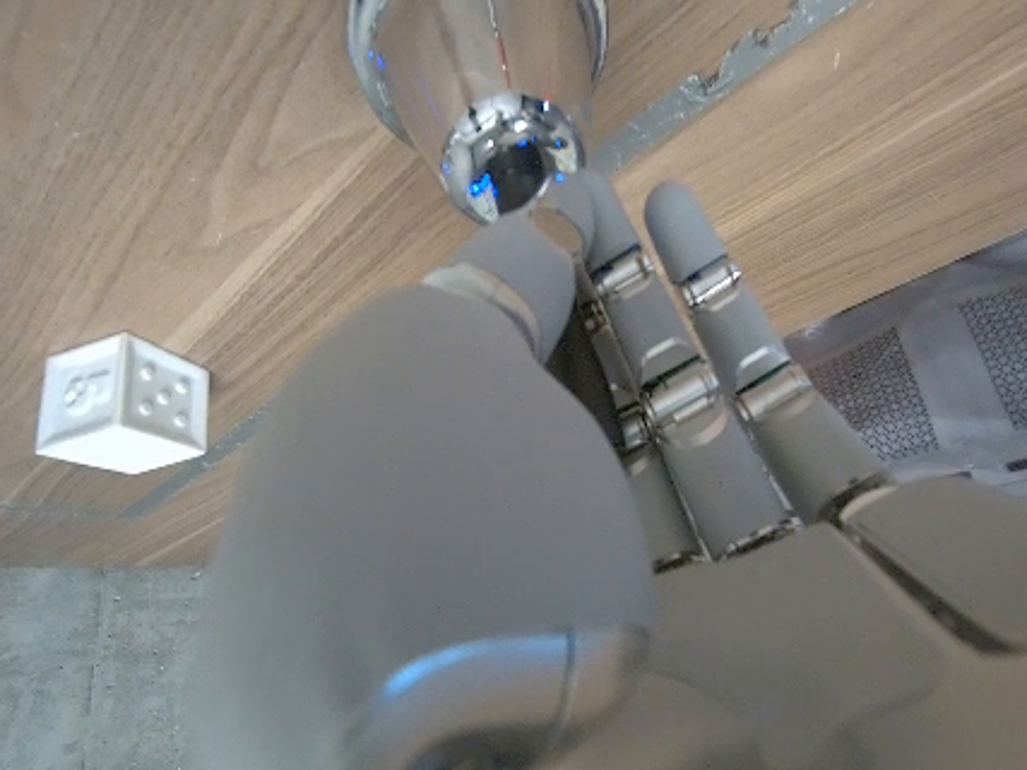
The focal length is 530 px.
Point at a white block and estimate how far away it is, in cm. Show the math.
Position in the image: (123, 400)
Edges: (117, 470), (134, 336)
Span in pixels = √((134 − 117)² + (470 − 336)²) = 135 px
True span ≈ 7.3 cm
Depth = focal length × true span ÷ span in pixels = 530 × 7.3 ÷ 135 = 28.7 cm
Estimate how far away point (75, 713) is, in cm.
64.9
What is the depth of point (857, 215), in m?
0.33
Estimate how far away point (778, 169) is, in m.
0.28
